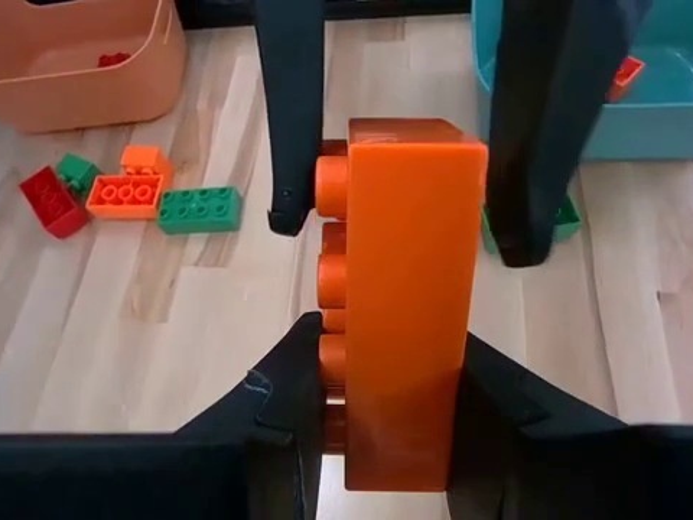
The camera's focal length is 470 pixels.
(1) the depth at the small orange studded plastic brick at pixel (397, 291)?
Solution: ~7.1 cm
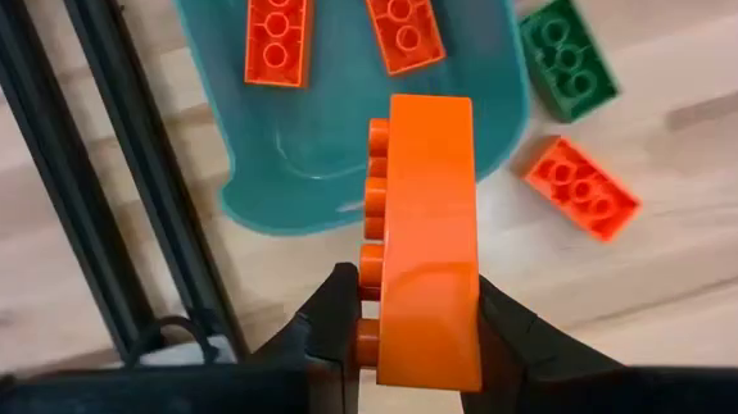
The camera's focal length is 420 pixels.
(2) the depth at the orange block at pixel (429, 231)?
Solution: ~9.1 cm
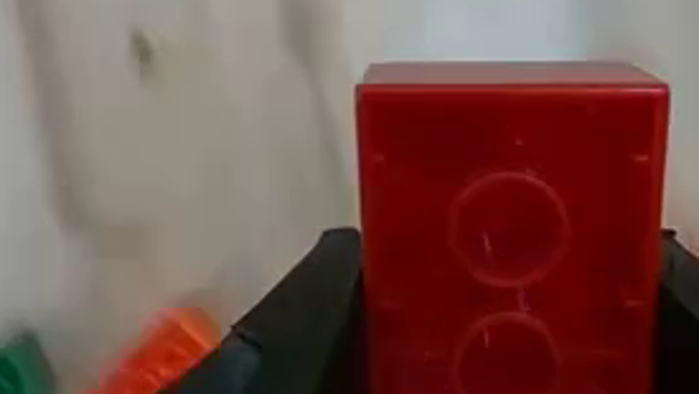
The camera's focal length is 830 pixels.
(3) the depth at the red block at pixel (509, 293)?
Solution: ~8.2 cm
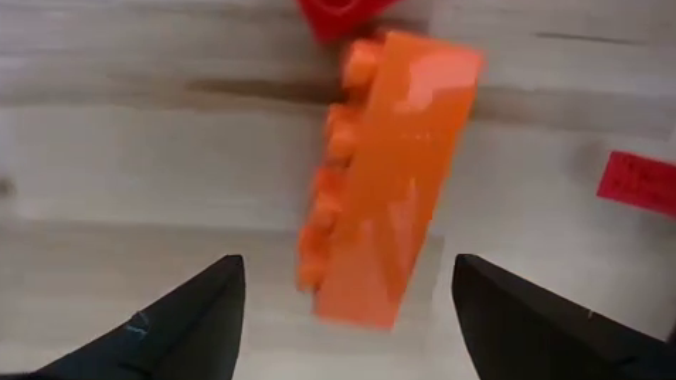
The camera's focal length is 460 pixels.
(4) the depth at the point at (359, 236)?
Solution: ~10.0 cm
